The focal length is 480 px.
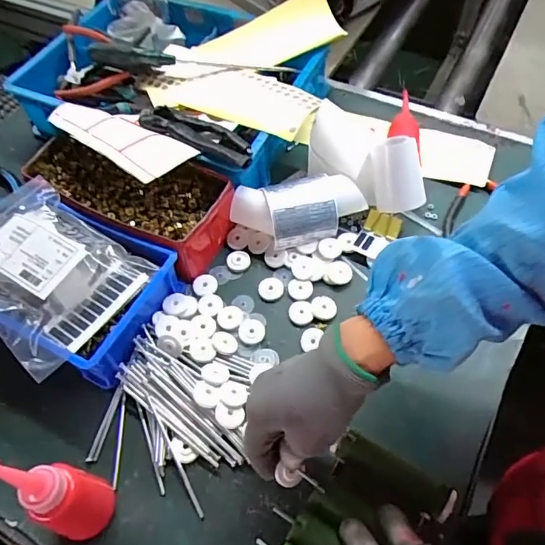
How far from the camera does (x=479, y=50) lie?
2.723 feet

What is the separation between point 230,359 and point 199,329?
47mm

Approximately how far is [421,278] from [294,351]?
0.676 feet

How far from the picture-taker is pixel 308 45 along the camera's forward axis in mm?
626

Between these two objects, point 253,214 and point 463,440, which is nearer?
point 463,440

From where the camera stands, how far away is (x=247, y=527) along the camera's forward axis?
408 millimetres

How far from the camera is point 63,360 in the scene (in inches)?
17.14

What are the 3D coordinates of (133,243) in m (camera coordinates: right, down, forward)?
(-0.147, -0.031, 0.505)

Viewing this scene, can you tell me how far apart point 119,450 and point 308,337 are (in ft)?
0.694

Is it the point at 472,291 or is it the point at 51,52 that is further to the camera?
the point at 51,52

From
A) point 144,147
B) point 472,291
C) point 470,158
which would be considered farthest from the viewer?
point 470,158

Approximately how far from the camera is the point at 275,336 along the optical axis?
1.664ft

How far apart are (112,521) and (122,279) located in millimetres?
220

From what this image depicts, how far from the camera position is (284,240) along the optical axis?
541 mm

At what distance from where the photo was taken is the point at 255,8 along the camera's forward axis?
35.25 inches

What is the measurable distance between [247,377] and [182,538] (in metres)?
0.150

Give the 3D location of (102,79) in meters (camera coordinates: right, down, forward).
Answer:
(-0.233, -0.265, 0.657)

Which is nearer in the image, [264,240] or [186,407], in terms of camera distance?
[186,407]

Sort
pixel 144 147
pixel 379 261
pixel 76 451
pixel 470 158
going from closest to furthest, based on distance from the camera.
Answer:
pixel 379 261 → pixel 76 451 → pixel 144 147 → pixel 470 158

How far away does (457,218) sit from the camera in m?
0.579

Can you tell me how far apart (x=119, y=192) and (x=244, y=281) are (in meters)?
0.195

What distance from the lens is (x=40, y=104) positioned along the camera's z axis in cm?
62.4

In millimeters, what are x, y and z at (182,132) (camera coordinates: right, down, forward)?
(-106, -165, 564)
